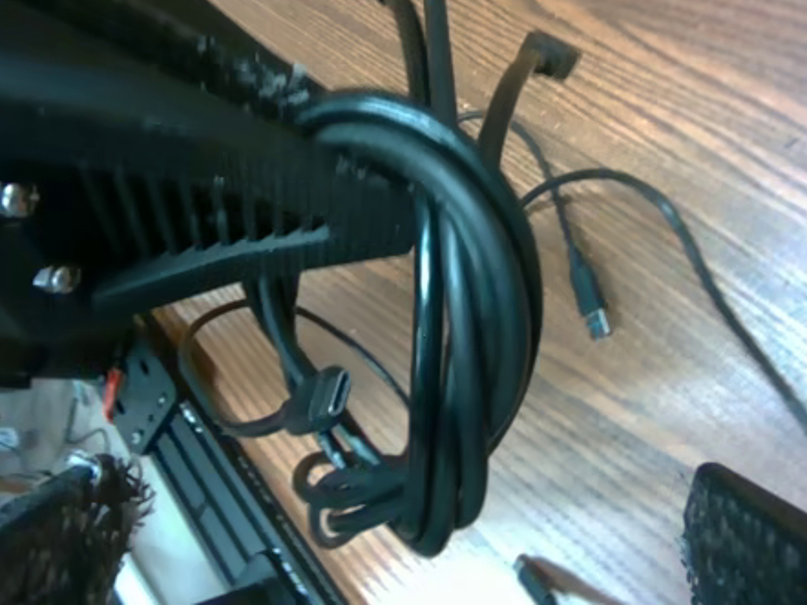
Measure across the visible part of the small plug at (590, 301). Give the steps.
Actual size: about 5.0 cm
Endpoints: (572, 247), (602, 337)
Size in the image = sqrt((602 - 572)^2 + (337 - 247)^2) = 95 px
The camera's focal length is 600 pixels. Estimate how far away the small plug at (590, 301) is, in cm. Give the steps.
Distance = focal length * actual size / size in the image = 600 * 5.0 / 95 = 31.6 cm
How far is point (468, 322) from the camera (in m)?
0.09
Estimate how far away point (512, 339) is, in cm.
8.9
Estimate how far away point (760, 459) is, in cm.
26.0
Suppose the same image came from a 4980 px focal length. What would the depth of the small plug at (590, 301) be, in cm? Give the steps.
Distance = focal length * actual size / size in the image = 4980 * 5.0 / 95 = 262.1 cm
